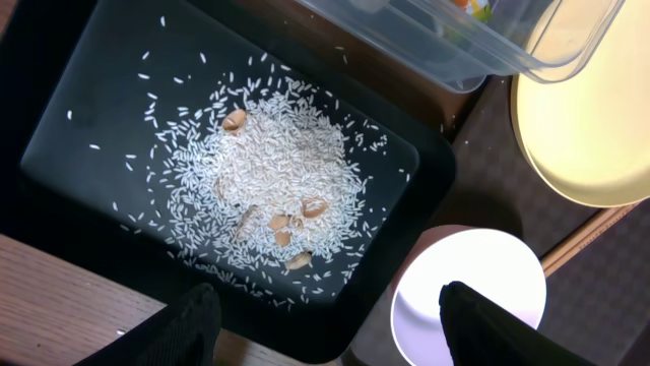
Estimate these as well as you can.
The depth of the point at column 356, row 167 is 25 cm.
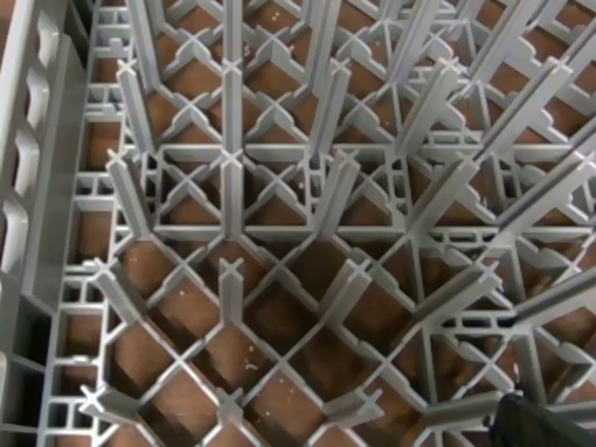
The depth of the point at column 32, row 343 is 26 cm.
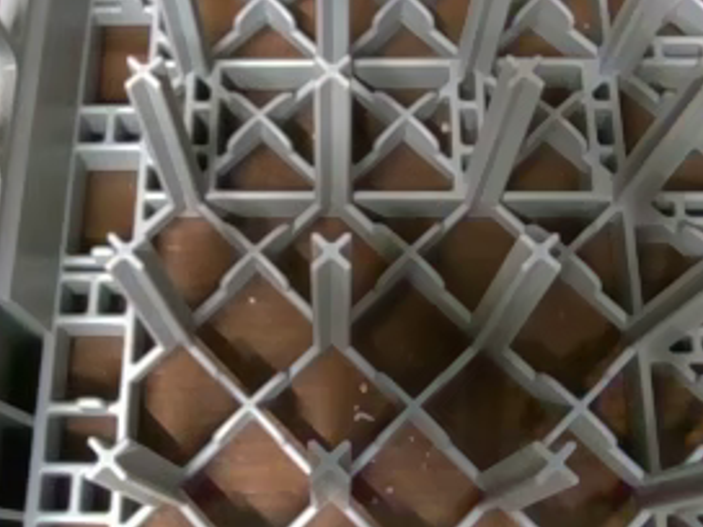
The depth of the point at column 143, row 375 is 29 cm.
